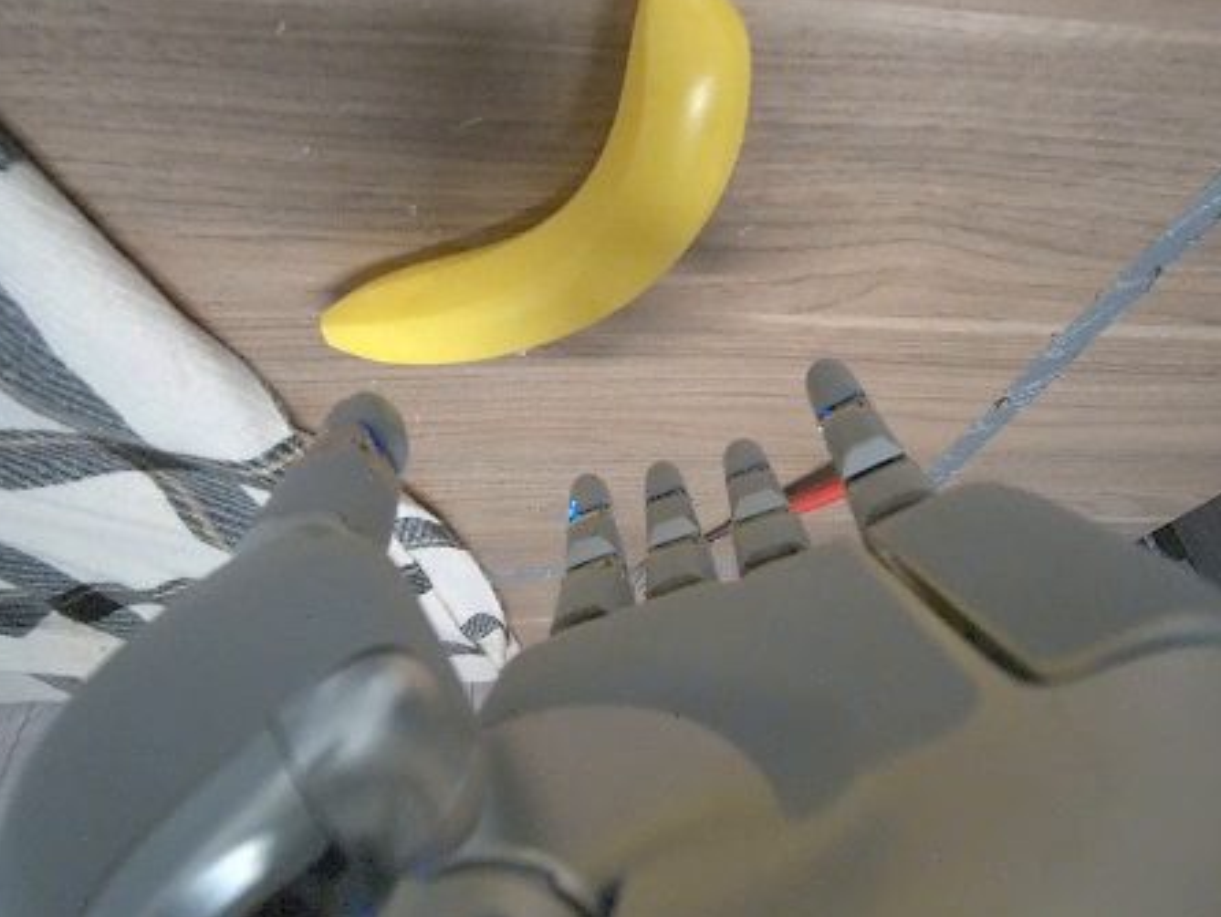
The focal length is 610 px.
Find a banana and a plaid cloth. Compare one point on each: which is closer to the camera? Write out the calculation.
Banana: pixel (483, 302), depth ≈ 20.4 cm
Plaid cloth: pixel (15, 447), depth ≈ 27.8 cm
Comparison: 20.4 < 27.8
Answer: banana
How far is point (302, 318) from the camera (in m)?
0.23
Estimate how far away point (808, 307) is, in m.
0.25
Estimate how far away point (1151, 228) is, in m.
0.23
